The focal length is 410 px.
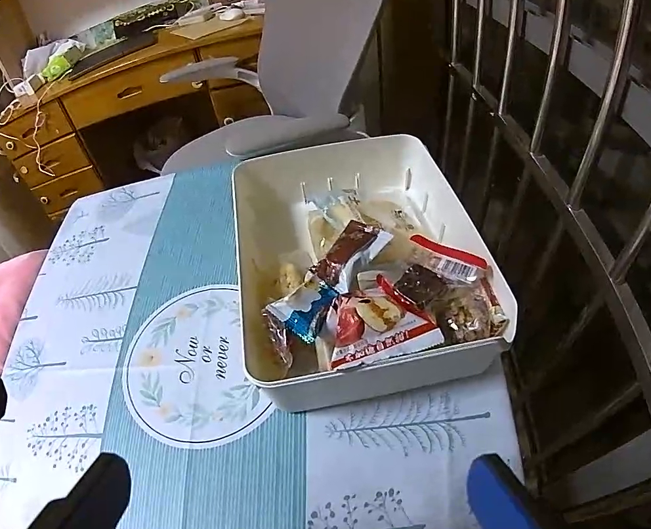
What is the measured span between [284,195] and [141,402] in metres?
0.329

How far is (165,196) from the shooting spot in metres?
0.642

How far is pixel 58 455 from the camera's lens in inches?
13.97

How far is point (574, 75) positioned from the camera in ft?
1.343

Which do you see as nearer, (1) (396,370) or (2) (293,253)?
(1) (396,370)

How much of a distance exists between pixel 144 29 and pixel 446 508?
177.7cm

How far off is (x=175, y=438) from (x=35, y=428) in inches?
8.30

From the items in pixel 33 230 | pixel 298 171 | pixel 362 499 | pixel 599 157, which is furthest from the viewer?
pixel 33 230

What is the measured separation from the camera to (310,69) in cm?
86.9

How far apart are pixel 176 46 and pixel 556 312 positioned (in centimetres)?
121.6

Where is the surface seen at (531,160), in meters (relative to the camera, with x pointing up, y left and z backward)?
(0.163, -0.300, -0.526)

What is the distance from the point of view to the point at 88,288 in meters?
0.524

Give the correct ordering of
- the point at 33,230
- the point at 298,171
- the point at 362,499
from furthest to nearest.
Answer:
the point at 33,230
the point at 298,171
the point at 362,499

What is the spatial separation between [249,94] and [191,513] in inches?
47.98

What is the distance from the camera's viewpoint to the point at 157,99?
119.3cm

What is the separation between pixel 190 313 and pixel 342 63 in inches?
23.64

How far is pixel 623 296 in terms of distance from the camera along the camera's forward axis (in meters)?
0.356

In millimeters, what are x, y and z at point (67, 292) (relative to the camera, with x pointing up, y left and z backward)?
(-27, 392, -525)

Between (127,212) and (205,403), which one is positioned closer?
(205,403)

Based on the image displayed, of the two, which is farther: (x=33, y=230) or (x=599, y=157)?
(x=33, y=230)

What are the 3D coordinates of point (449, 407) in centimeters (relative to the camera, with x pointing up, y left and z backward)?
(-13.5, -12.3, -36.4)

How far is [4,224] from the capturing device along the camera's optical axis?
4.242 feet

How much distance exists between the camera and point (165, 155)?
68.02 inches
